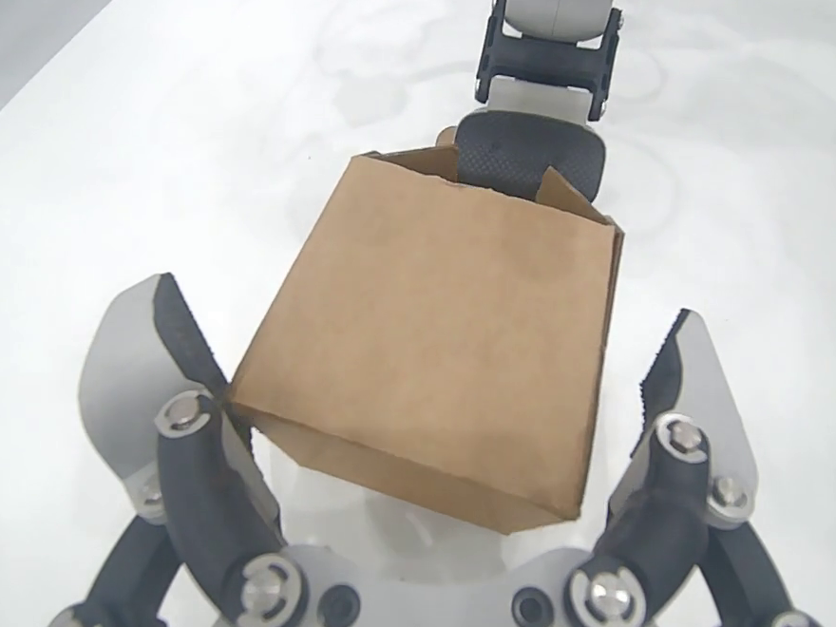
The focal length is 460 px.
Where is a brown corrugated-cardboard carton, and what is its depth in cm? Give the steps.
Position in the image: (426, 352)
Endpoints: (288, 274), (599, 374)
Size in the image = √((599 - 288)² + (374 - 274)²) = 327 px
True size ≈ 7.8 cm
Distance from the camera = focal length × true size / size in the image = 460 × 7.8 / 327 = 11.0 cm
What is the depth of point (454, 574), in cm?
15.1
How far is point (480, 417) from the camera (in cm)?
9.7
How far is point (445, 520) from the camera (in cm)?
16.0
